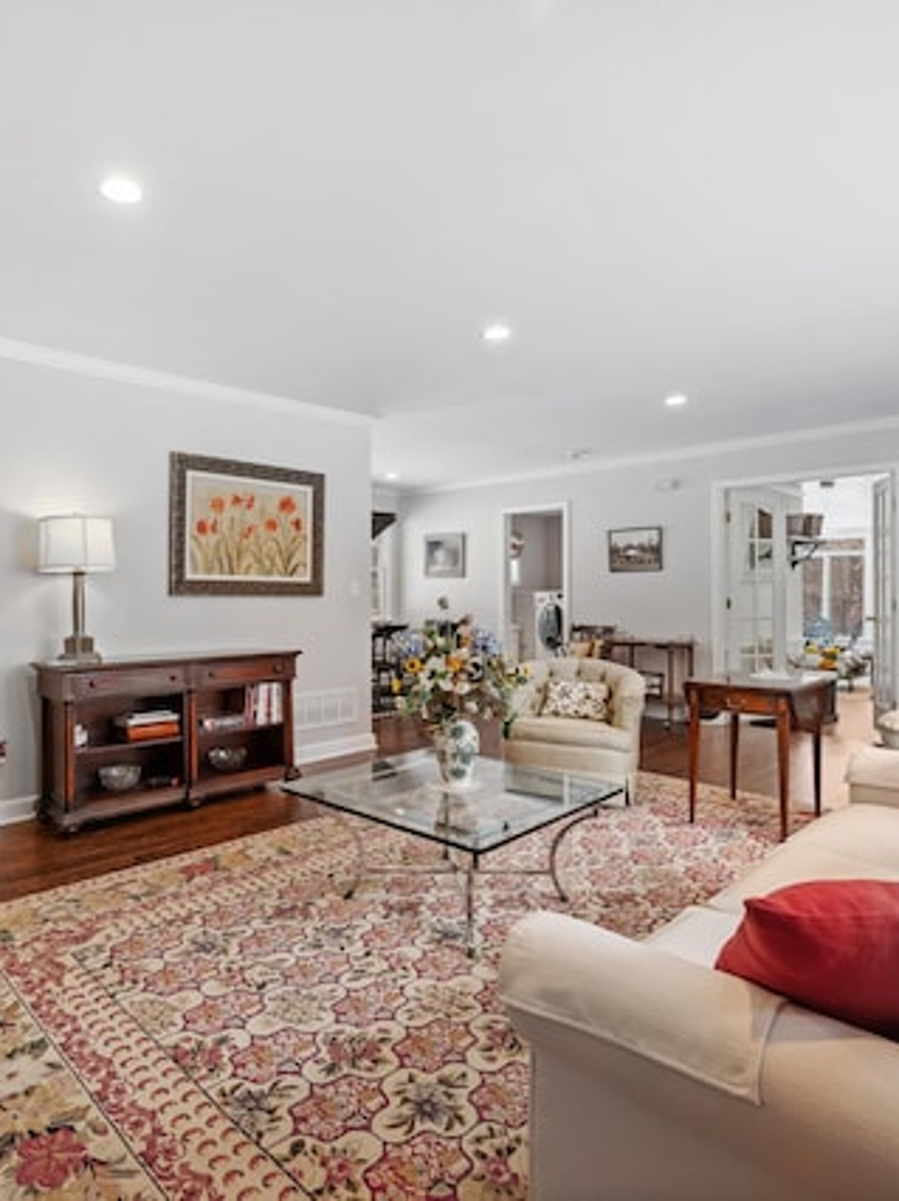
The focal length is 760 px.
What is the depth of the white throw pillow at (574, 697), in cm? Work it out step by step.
Edges: (543, 698), (608, 702)
Physical span: about 36.4 cm
Span in the image = sqrt((608 - 543)^2 + (702 - 698)^2) = 65 px
Distance = focal length * physical span / span in the image = 760 * 36.4 / 65 = 425.6 cm
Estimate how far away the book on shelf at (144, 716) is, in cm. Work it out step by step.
Edges: (117, 720), (179, 714)
Physical span: about 33.4 cm
Span in the image = sqrt((179 - 117)^2 + (720 - 714)^2) = 62 px
Distance = focal length * physical span / span in the image = 760 * 33.4 / 62 = 409.4 cm
